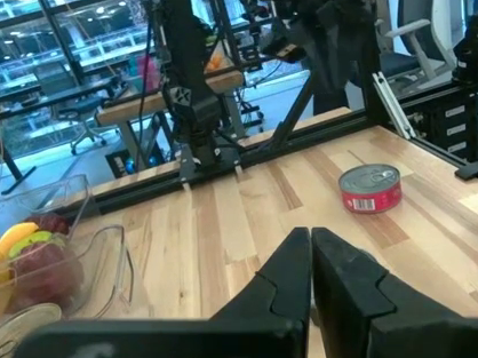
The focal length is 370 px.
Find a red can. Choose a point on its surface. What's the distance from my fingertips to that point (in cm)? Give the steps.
Where the fingertips would meet: at (313, 243), depth ≈ 11.0 cm
Red can: at (369, 182), depth ≈ 50.6 cm
Ahead = object depth - fingertip depth = 50.6 - 11.0 = 39.6 cm
Right of the fingertips ≈ 11.4 cm
Down from the fingertips ≈ -1.4 cm
Straight-line distance = √(ahead² + right² + down²) = √(39.6² + 11.4² + (-1.4)²) = 41.2 cm
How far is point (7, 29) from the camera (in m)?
3.800
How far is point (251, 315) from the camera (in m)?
0.059
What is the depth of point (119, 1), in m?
3.849
